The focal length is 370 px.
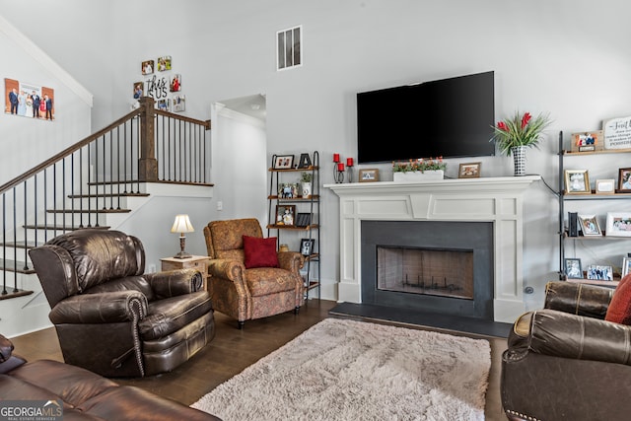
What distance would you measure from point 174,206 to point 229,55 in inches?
88.6

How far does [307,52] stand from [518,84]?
2.44 m

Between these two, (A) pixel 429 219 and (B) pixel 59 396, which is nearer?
(B) pixel 59 396

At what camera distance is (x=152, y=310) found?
2.53m

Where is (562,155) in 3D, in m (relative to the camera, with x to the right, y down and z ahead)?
(2.21, -0.49, 3.35)

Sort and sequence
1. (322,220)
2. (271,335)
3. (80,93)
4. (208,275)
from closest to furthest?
(271,335) < (208,275) < (322,220) < (80,93)

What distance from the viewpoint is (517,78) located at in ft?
11.9

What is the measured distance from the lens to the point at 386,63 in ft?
13.9

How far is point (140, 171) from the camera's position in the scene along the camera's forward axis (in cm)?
456

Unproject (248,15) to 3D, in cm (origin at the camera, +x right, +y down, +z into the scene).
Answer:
(-90, -264, 508)

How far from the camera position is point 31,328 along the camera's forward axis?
11.3 ft

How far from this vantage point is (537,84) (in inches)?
139

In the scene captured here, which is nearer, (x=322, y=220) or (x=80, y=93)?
(x=322, y=220)

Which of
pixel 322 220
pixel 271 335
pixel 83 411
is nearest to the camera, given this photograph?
pixel 83 411

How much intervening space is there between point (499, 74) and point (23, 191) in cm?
585

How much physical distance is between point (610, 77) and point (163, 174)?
216 inches

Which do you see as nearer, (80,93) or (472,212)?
(472,212)

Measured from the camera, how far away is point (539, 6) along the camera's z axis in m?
3.51

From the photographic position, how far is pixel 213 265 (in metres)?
3.75

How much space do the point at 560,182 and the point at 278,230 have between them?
316 cm

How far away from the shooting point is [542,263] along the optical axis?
3545 millimetres

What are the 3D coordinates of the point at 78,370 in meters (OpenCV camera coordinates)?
(-0.98, 0.66, 1.55)

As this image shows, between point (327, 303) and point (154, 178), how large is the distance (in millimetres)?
2581
